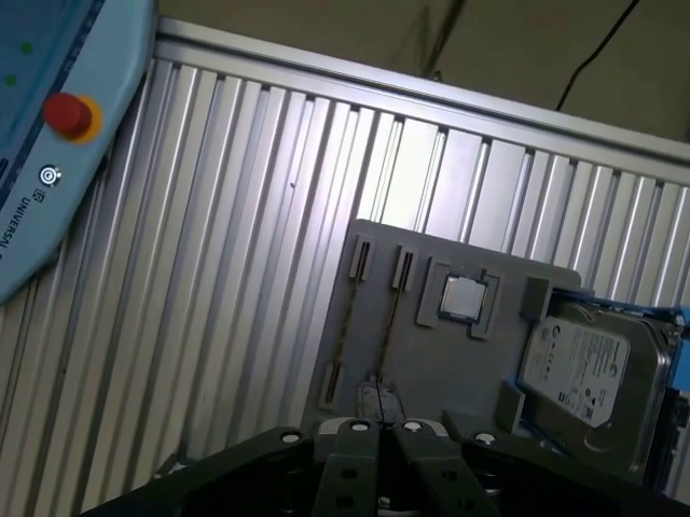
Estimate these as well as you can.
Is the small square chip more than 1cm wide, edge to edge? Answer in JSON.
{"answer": true}

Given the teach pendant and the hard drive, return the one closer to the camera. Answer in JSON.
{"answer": "hard drive"}

